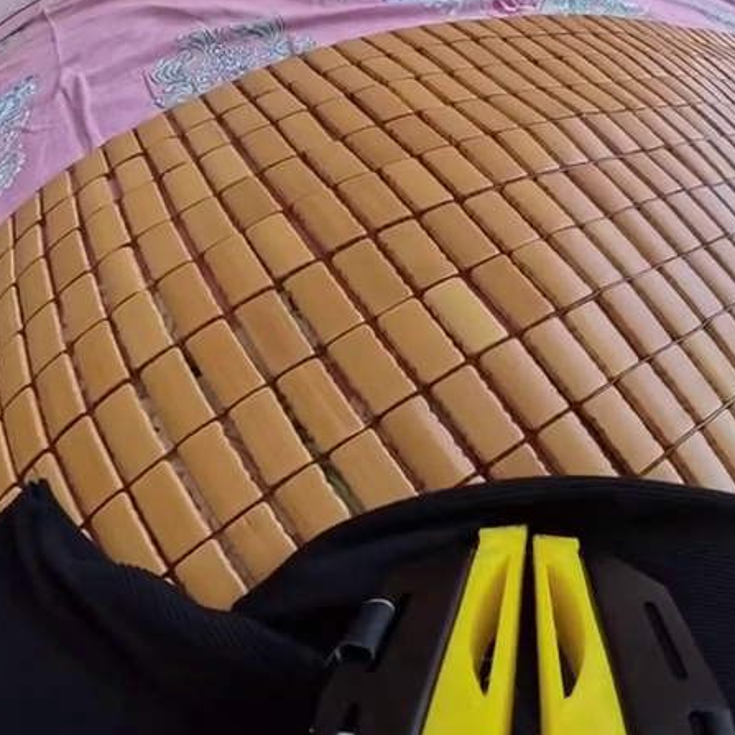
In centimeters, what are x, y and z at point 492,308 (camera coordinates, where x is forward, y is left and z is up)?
(20.4, -5.3, 2.7)

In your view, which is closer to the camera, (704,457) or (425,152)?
(704,457)

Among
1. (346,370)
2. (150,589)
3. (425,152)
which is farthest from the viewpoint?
(425,152)

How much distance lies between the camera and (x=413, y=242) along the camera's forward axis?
224mm

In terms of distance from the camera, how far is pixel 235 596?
0.158 metres

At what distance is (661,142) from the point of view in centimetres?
27.0

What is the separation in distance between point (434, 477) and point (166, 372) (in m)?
0.125

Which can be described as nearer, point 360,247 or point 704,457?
point 704,457

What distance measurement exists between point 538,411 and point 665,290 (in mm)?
103

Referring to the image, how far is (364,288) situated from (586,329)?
10.0cm

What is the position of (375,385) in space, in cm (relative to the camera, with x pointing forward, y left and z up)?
(19.1, -0.3, -0.7)

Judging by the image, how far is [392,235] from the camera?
0.227 m

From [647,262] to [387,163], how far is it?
14.6 cm

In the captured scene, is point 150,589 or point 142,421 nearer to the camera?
point 150,589

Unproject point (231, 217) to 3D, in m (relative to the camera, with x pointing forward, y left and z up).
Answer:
(0.243, 0.072, 0.078)

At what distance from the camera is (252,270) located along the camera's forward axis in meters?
0.224

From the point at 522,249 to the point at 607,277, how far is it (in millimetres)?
44

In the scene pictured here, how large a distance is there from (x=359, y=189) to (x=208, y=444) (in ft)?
0.466

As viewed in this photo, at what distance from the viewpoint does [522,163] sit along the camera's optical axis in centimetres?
25.3

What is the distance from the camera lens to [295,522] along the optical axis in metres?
0.169

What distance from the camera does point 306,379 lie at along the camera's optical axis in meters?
0.195

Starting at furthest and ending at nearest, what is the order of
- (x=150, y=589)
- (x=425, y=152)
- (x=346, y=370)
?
(x=425, y=152) > (x=346, y=370) > (x=150, y=589)

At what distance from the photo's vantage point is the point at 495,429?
17.7cm
